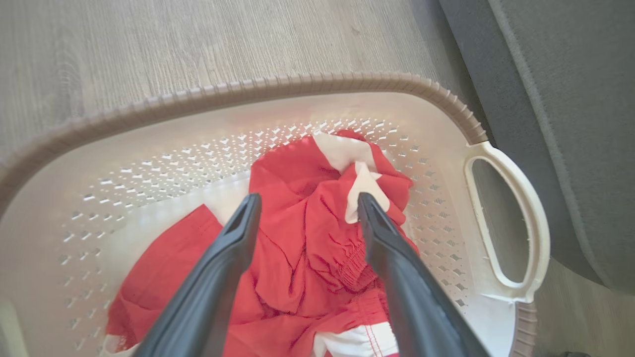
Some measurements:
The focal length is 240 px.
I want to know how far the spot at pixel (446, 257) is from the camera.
roughly 8.1 inches
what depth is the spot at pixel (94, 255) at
roughly 6.1 inches
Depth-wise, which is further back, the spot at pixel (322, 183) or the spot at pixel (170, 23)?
the spot at pixel (170, 23)
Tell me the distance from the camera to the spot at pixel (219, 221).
roughly 7.6 inches
